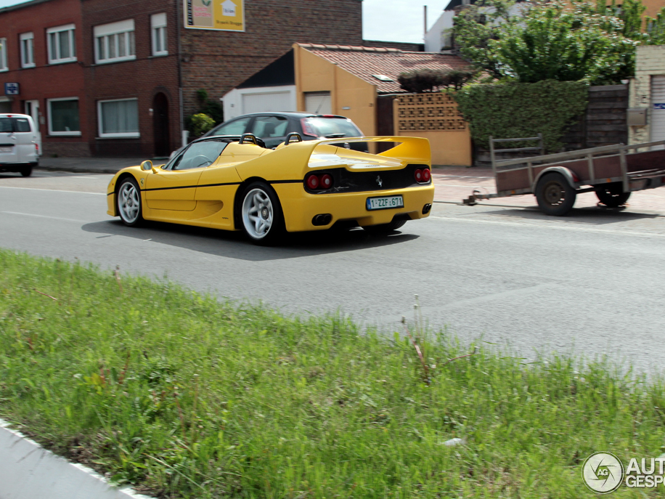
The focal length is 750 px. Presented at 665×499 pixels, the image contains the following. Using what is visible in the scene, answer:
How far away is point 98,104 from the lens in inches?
1404

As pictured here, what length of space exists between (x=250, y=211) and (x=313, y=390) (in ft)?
17.6

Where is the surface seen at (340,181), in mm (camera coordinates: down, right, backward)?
(-740, 91, -8238)

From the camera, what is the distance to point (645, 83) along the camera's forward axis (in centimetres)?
1812

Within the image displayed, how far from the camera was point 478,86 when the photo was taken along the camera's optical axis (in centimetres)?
2085

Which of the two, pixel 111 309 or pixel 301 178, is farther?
pixel 301 178

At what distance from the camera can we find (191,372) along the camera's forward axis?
3775 mm

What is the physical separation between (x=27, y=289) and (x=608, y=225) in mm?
7633

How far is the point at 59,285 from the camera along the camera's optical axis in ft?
19.2

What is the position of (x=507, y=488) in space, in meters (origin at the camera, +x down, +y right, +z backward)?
(0.83, 0.61, -2.63)

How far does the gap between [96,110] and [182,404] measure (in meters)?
34.8

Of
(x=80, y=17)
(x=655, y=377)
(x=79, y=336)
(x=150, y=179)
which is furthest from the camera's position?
(x=80, y=17)

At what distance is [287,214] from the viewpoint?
8156 millimetres

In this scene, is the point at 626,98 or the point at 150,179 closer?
the point at 150,179

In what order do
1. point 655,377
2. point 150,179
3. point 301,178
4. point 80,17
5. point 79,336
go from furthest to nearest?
point 80,17, point 150,179, point 301,178, point 79,336, point 655,377

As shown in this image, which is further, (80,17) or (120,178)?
(80,17)

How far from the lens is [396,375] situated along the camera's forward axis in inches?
147

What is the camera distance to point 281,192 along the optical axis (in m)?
8.17

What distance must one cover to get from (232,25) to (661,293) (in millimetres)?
29579

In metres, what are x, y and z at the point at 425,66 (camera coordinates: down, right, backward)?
(-7.08, 3.61, -29.17)

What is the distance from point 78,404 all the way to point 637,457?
2.39 m

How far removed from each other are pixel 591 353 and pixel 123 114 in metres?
32.9

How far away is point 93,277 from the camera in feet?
20.4
